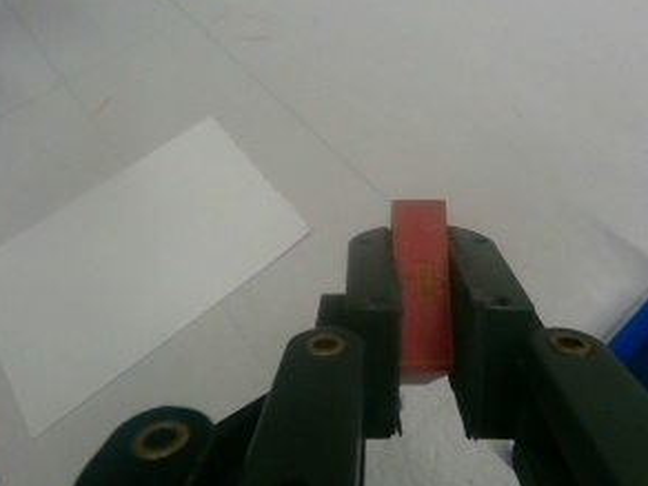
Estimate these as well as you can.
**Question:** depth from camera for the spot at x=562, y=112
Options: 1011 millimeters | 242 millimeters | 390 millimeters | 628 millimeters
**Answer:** 242 millimeters

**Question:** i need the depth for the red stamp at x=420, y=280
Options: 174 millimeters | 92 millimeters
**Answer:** 92 millimeters

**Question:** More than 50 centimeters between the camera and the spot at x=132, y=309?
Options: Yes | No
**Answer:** No

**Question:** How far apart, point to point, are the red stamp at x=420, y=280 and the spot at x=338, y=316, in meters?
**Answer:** 0.019 meters

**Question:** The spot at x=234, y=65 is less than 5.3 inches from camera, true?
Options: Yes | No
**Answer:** No

